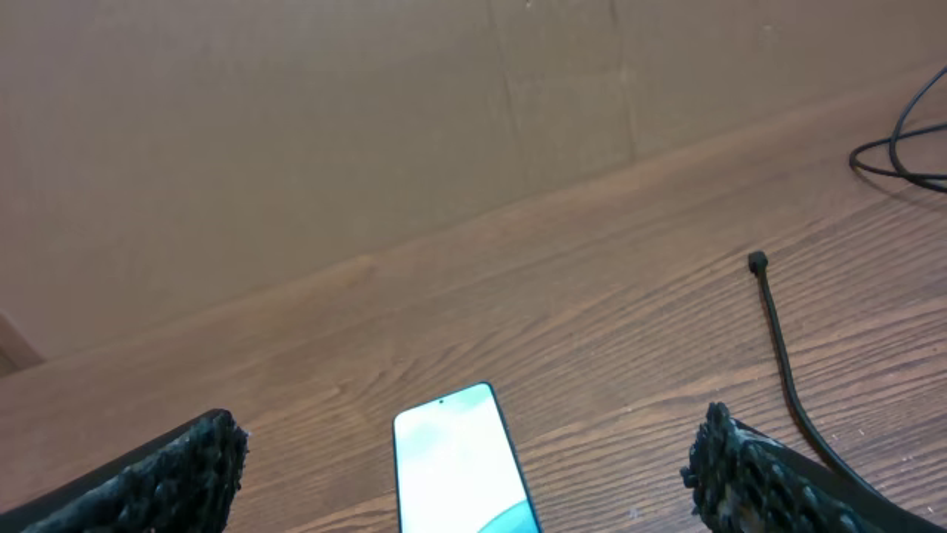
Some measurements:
In the wrist camera view, aligning the jaws with the phone at pixel [455, 473] takes a move of 12 mm to the left and 166 mm down.
The remaining forward travel before the fingers are even with the phone at pixel [455, 473] is 134 mm.
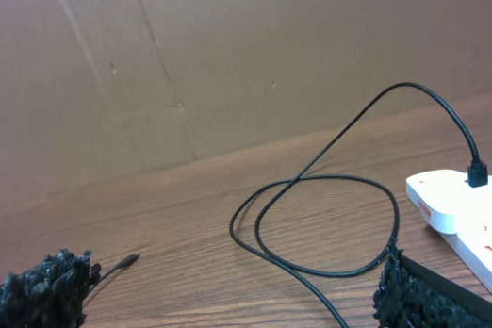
The remaining forward travel before the fingers are even with the strip at pixel [480, 223] is 151 mm.
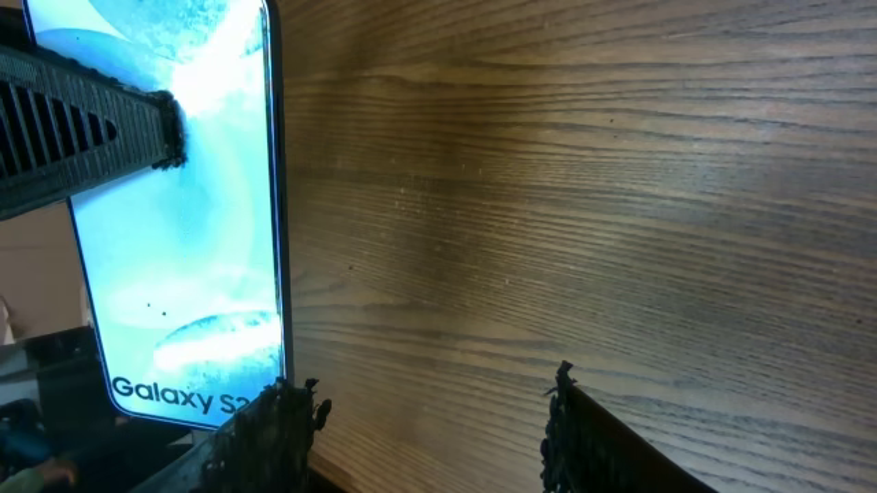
The remaining forward travel before the fingers are even with the phone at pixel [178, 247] is 61 mm.
